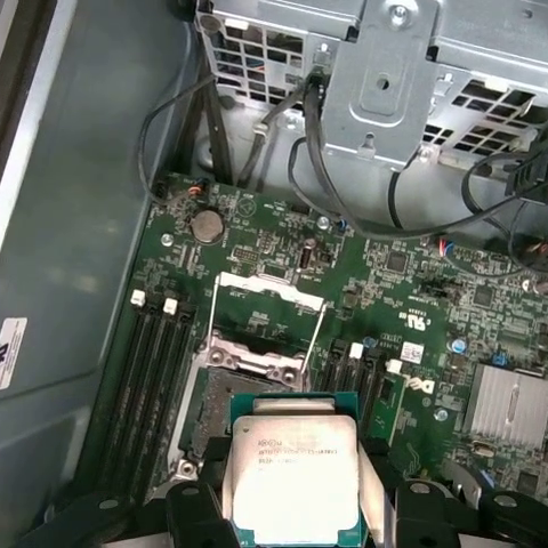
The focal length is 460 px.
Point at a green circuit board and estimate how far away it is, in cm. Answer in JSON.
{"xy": [393, 296], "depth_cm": 28.7}
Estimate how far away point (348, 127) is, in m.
0.21
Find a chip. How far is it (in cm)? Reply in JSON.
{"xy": [399, 259], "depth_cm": 28.8}
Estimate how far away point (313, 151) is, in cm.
22.7
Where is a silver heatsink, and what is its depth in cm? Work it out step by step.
Position in the image: (509, 402)
Edges: (502, 440), (517, 373)
Size in pixels = √((517 − 502)² + (440 − 373)²) = 69 px
Physical size ≈ 4.1 cm
Depth = focal length × physical size ÷ size in pixels = 460 × 4.1 ÷ 69 = 27.3 cm
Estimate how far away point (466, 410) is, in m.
0.28
